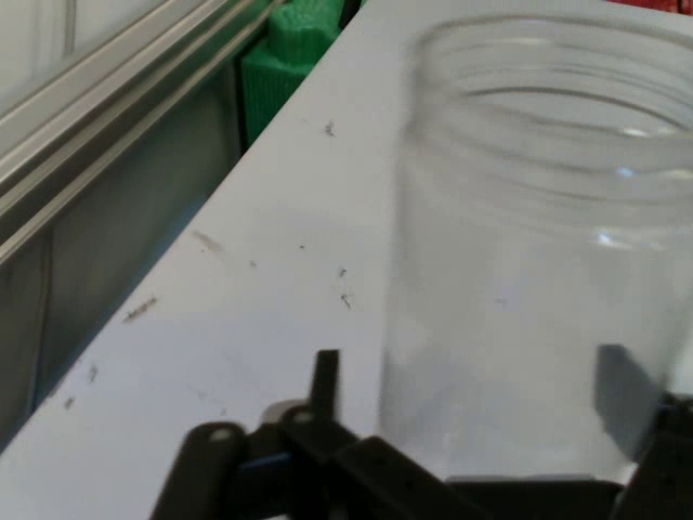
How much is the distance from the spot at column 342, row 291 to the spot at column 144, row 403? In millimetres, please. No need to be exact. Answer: about 107 millimetres
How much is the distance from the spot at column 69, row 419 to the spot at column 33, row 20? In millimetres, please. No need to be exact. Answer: about 352 millimetres
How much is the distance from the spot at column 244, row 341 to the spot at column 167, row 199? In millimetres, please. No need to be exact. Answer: about 479 millimetres
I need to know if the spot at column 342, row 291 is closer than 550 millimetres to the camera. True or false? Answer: true
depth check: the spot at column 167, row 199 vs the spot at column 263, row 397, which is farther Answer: the spot at column 167, row 199
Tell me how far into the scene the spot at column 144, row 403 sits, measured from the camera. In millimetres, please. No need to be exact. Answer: about 277 millimetres
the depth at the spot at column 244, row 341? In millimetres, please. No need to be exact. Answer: about 303 millimetres
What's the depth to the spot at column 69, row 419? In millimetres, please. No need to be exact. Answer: about 271 millimetres
